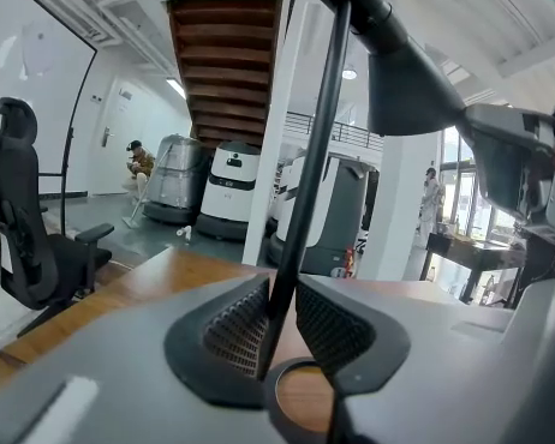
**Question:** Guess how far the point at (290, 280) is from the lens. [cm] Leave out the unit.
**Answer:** 10.7

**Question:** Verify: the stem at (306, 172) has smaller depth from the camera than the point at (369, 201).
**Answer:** Yep

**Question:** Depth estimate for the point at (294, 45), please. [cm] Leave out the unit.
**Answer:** 94.6

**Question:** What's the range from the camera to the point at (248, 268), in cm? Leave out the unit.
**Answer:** 59.9

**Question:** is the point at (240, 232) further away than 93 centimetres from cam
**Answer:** Yep

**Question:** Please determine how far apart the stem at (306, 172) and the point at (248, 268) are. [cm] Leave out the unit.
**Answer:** 54.7

